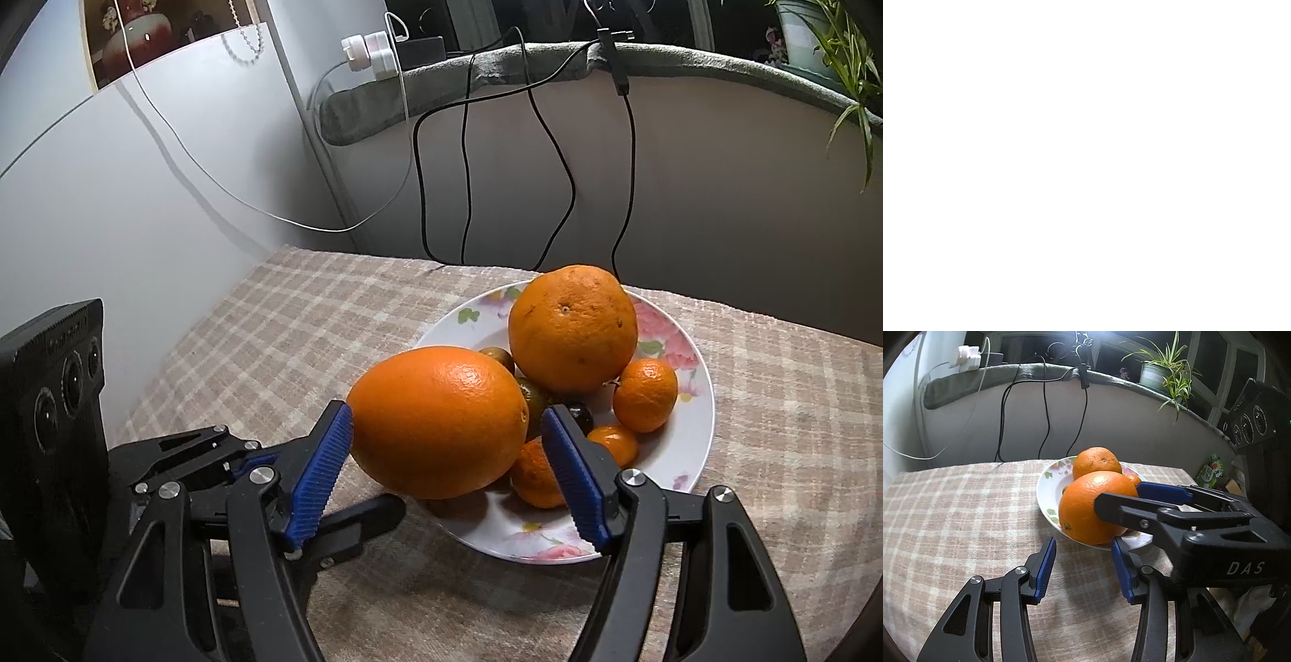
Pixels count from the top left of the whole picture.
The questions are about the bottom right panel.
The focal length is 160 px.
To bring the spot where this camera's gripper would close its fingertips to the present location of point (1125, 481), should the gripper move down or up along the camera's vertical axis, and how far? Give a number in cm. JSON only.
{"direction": "up", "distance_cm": 5.0}

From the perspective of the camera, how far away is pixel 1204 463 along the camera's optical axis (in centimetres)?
62.7

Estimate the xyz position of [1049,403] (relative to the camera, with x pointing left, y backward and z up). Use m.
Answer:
(0.086, -0.328, 0.240)

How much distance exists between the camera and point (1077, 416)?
1.219ft

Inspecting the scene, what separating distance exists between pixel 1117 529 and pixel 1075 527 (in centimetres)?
3.3

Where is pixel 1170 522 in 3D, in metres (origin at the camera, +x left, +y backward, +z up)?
(-0.039, -0.063, -0.010)

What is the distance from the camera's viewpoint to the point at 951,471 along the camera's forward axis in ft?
0.700

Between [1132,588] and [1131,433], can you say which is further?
[1131,433]

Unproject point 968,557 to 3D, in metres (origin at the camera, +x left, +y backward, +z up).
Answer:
(0.127, -0.130, -0.063)

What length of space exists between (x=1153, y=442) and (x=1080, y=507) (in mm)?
490

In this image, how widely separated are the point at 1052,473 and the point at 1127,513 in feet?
0.518

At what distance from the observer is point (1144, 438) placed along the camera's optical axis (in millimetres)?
467

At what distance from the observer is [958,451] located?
327 mm

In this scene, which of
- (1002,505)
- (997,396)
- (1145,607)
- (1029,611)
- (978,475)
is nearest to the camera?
(1145,607)

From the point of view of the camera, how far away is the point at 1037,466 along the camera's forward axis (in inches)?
10.75

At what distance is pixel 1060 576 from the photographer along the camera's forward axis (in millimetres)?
144

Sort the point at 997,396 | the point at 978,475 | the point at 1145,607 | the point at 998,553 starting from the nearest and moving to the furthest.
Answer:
the point at 1145,607 < the point at 998,553 < the point at 978,475 < the point at 997,396

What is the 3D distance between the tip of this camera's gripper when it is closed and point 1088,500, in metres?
0.039

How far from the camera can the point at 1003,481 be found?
0.226 metres

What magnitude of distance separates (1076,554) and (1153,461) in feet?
1.677

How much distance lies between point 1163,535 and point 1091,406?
396 mm

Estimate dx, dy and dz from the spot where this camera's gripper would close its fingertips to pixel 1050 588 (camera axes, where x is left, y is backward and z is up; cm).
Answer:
(3.2, -0.2, -5.0)

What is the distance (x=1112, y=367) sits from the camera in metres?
0.789

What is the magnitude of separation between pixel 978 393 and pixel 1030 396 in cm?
13.6

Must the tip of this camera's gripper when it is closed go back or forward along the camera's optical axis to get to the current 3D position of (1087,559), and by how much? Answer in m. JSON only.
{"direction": "forward", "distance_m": 0.033}

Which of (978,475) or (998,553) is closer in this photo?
(998,553)

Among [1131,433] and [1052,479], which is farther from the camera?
[1131,433]
